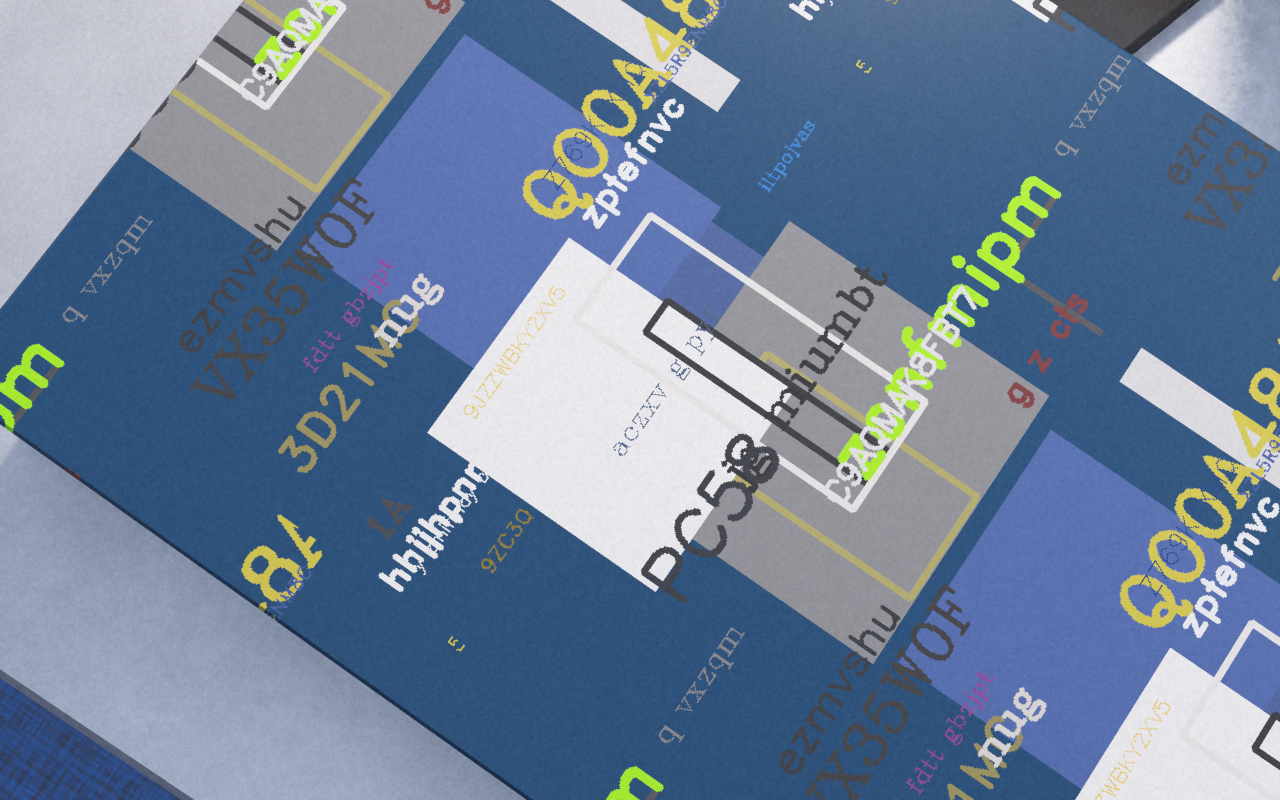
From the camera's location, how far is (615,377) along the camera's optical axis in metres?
0.342

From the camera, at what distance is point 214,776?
378mm

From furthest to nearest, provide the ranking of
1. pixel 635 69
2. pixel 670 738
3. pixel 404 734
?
pixel 404 734 → pixel 635 69 → pixel 670 738

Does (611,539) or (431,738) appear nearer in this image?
(611,539)

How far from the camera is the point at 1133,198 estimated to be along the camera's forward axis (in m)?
0.352

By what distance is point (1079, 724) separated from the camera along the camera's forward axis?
332mm

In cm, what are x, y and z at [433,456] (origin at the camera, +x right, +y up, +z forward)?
(-4.2, -1.2, 33.8)

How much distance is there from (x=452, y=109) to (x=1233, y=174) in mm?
168

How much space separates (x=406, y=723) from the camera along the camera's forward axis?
38.1 cm

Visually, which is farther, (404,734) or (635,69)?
(404,734)

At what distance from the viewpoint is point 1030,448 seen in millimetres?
342

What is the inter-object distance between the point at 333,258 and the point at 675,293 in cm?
7.2

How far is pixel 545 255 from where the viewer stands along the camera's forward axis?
0.345 m

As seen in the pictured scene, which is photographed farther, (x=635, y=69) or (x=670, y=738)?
(x=635, y=69)

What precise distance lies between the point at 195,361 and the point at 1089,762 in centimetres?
20.0

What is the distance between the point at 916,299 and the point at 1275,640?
0.101 m

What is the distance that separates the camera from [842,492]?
339 mm

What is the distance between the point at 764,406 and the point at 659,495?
0.094 feet

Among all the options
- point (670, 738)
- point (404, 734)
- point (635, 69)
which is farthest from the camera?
point (404, 734)

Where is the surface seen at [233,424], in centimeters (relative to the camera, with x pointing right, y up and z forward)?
(-8.3, -0.5, 33.7)

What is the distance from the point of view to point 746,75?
1.160 ft

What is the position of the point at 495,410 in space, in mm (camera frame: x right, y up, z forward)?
(-30, -2, 340)

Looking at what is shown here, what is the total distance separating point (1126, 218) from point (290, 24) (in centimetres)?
18.4
